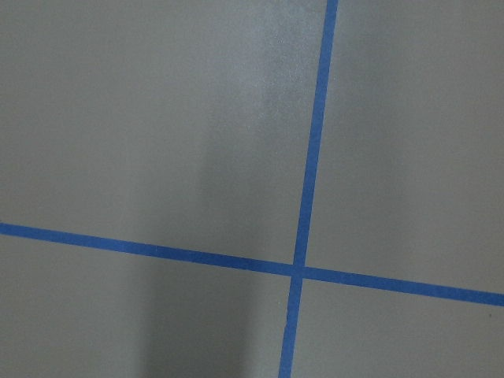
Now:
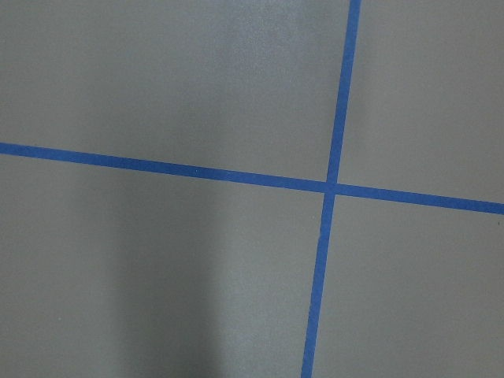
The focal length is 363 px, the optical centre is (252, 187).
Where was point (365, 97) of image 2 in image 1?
[334, 175]
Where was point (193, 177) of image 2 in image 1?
[153, 256]
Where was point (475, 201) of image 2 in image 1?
[461, 290]
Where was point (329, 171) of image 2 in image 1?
[297, 252]
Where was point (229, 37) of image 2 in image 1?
[195, 115]
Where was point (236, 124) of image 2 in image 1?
[200, 202]
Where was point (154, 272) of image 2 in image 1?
[108, 358]
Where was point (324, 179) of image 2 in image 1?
[291, 262]
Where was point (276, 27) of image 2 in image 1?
[242, 106]
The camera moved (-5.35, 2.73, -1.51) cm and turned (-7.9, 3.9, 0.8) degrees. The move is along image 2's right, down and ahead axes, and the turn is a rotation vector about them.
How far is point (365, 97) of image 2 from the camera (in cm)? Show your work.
In image 1: (334, 175)
Lens distortion: small
With the camera's turn undone = (334, 175) rotated by (7.9, -3.9, -0.8) degrees = (309, 124)
Parallax in x = 309 - 365 = -56 px
Pixels from centre = 309 - 252 = 57 px
Depth = (focal length * move right - pixels from centre * move ahead) / parallax = (363 * (-5.35) - 57 * (-1.51)) / (-56) = (-1942.05 - (-86.07)) / (-56) = -1855.98 / (-56) = 33.1 cm
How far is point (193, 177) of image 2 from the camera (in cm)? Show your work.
In image 1: (153, 256)
Lens distortion: small
With the camera's turn undone = (153, 256) rotated by (7.9, -3.9, -0.8) degrees = (128, 208)
Parallax in x = 128 - 193 = -65 px
Pixels from centre = 128 - 252 = -124 px
Depth = (focal length * move right - pixels from centre * move ahead) / parallax = (363 * (-5.35) - (-124) * (-1.51)) / (-65) = (-1942.05 - 187.24) / (-65) = -2129.29 / (-65) = 32.8 cm
